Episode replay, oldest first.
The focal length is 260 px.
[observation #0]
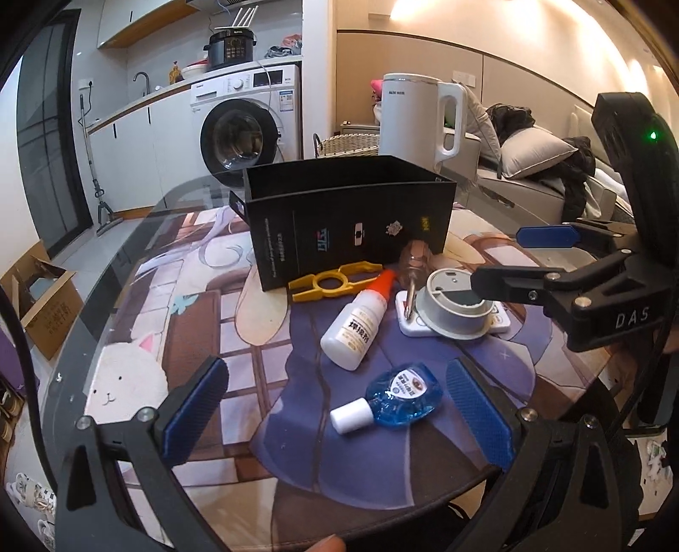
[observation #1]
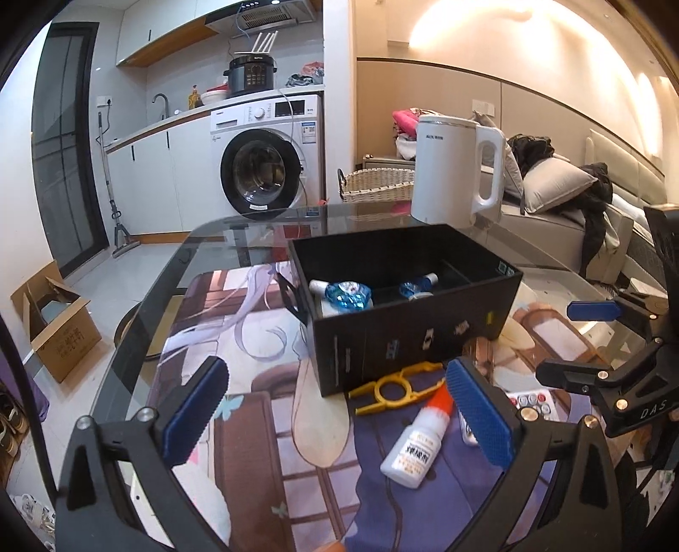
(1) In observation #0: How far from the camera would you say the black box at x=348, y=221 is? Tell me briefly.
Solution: Roughly 190 mm.
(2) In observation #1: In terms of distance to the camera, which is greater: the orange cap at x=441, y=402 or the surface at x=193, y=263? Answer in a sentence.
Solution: The surface at x=193, y=263 is further.
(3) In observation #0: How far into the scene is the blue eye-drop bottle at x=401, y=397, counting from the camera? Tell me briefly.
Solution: Somewhere near 112 mm.
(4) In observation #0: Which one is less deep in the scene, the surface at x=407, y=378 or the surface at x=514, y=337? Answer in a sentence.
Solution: It looks like the surface at x=407, y=378 is nearer.
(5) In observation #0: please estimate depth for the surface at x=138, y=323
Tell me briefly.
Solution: 166 mm, roughly.
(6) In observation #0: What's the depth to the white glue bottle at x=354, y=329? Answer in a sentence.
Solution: The depth is 143 mm.
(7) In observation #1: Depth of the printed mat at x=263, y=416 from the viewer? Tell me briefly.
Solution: 160 mm, roughly.
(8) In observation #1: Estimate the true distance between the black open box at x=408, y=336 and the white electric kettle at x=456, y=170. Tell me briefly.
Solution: ~401 mm
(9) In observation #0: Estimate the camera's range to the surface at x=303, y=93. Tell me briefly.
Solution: Roughly 1031 mm.
